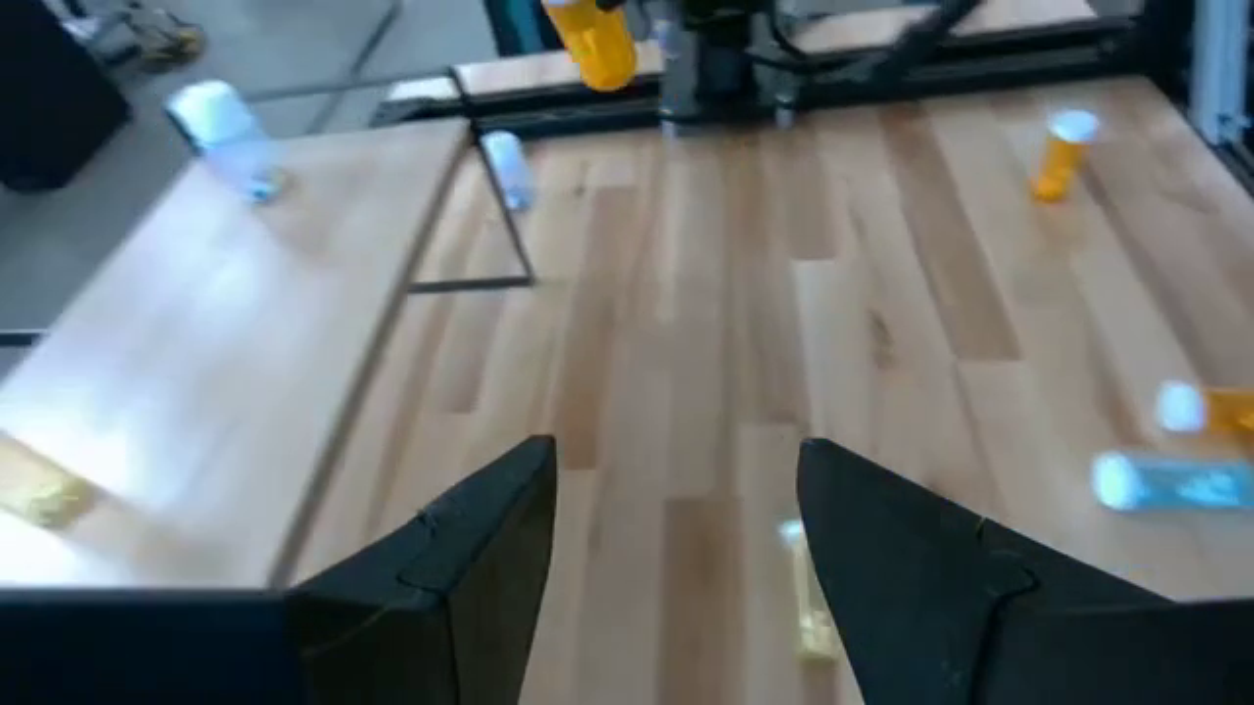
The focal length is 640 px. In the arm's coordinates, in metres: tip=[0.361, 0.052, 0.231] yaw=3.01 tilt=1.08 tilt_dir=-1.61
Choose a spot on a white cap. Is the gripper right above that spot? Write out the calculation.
White cap: at (1182, 402)
Going straight down, the gripper lands: below the image
Error right in the image ≈ 0.244 m
Error up in the image ≈ 0.143 m
Image right, in the arm's axes = (cos(yaw), sin(yaw)) = (cos(3.01), sin(3.01)) = (-0.991, 0.131)
Image up, in the arm's axes = (-sin(yaw), cos(yaw)) = (-0.131, -0.991)
Move = error right · image right + error up · image up = 0.244 · (-0.991, 0.131) + 0.143 · (-0.131, -0.991) = (-0.261, -0.110) m
Goal = tip + move = (0.361, 0.052) + (-0.261, -0.110) = (0.100, -0.058) m
Length of the move = √((-0.261)² + (-0.110)²) = 0.283 m
Lined up (within 0.02 m)? 0.283 ≥ 0.02, so no
